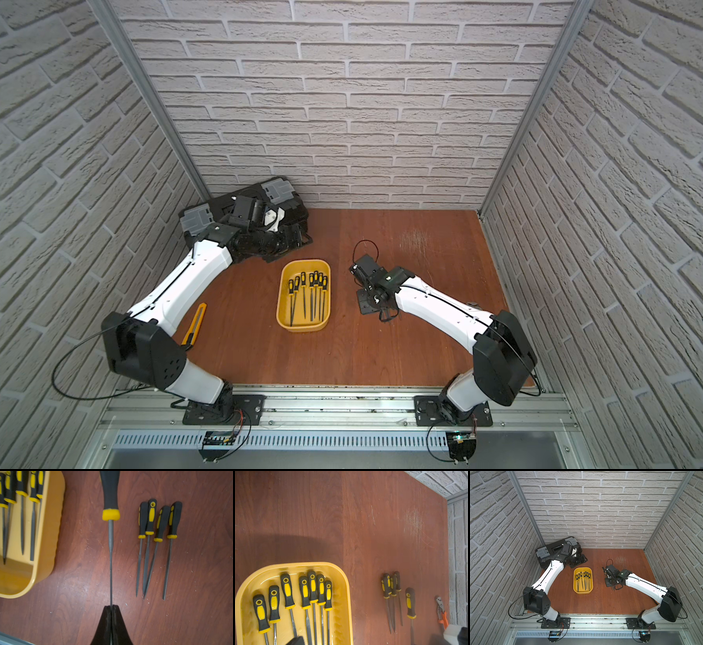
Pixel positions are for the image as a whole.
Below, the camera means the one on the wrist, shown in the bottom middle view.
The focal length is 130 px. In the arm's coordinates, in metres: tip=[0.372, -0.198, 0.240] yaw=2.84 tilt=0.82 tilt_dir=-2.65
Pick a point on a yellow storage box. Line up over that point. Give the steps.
Yellow storage box: pixel (239, 606)
Where the gripper would land: (303, 598)
Offset right in the picture ≈ -0.086 m
Offset up in the picture ≈ 0.005 m (measured parallel to the ground, though from here the point appears below the landing spot)
Picture right, in the arm's axes = (cos(yaw), sin(yaw)) = (cos(2.84), sin(2.84)) = (-0.955, 0.297)
Picture up, in the arm's axes = (-sin(yaw), cos(yaw)) = (-0.297, -0.955)
Move = offset right · picture right + offset up · picture up = -0.086 · (-0.955, 0.297) + 0.005 · (-0.297, -0.955) = (0.081, -0.030) m
Target = tip + move = (0.372, -0.198) + (0.081, -0.030) = (0.453, -0.228) m
Distance to move = √(0.081² + (-0.030)²) = 0.086 m
Lined up to begin with (within 0.02 m)? 0.086 ≥ 0.02, so no
